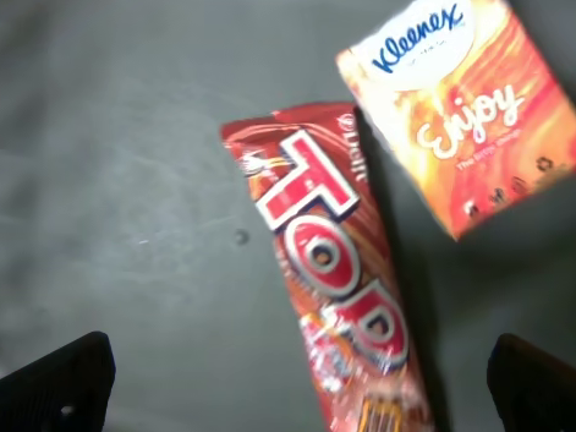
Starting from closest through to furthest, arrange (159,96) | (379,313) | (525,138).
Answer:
(525,138)
(379,313)
(159,96)

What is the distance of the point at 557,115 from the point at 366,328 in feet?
0.306

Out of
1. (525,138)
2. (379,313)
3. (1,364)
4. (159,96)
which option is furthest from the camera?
(1,364)

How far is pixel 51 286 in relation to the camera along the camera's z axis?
19.0 centimetres

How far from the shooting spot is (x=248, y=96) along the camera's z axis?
16.6 cm

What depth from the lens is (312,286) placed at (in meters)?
0.143

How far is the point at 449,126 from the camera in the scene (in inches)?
4.92

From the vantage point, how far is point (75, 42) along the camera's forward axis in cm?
17.8

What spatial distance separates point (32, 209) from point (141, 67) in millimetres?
84

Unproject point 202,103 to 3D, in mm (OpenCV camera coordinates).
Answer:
(-36, -47, 168)

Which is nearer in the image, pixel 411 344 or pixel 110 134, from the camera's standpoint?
pixel 411 344

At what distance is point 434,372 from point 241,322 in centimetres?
8.4

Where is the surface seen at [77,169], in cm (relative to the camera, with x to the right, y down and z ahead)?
(-9.5, -2.1, 18.1)

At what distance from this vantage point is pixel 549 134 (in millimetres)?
120

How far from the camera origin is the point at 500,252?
6.03 inches

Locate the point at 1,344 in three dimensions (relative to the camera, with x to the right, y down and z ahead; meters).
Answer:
(-0.141, 0.064, 0.198)

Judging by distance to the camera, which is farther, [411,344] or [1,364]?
[1,364]

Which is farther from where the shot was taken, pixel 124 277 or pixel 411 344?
pixel 124 277

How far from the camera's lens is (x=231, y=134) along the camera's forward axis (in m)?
0.143

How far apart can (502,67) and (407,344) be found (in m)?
0.100

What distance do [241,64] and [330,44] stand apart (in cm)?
3.7

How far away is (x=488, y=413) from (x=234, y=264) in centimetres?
12.4

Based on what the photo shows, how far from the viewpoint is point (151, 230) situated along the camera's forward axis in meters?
0.177
